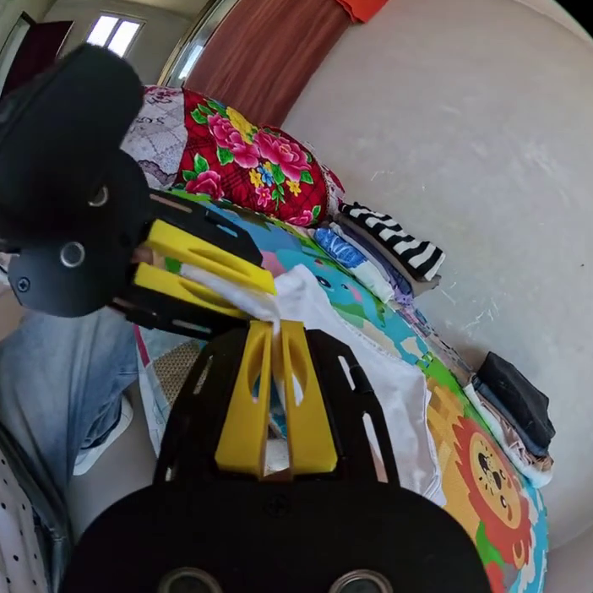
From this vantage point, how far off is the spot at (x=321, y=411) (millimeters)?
70
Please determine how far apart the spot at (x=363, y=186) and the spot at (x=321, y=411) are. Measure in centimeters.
160
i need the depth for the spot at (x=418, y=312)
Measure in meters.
1.25
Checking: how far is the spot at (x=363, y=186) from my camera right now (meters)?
1.42
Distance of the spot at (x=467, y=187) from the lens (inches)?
41
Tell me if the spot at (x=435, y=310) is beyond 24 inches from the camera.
Yes
